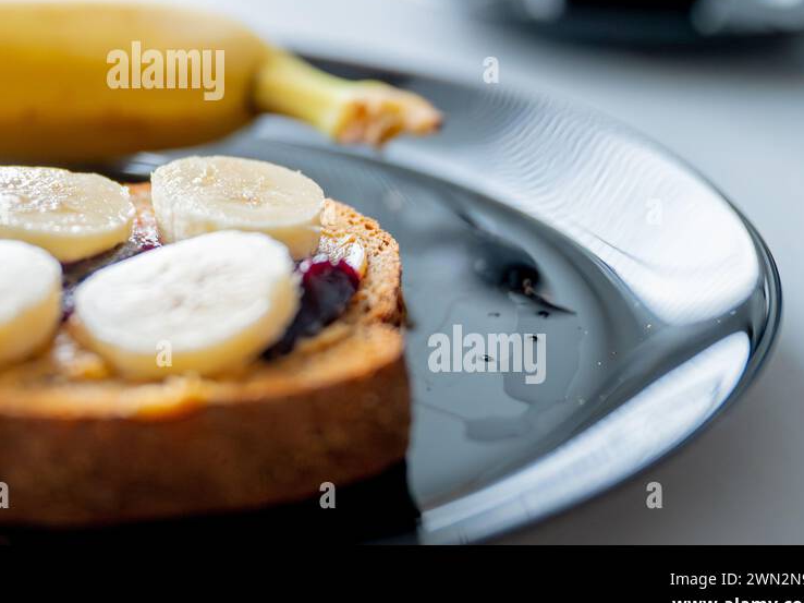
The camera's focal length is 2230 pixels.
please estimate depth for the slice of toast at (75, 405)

approximately 13.4 inches

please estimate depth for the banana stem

approximately 18.0 inches

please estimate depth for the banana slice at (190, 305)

approximately 13.9 inches

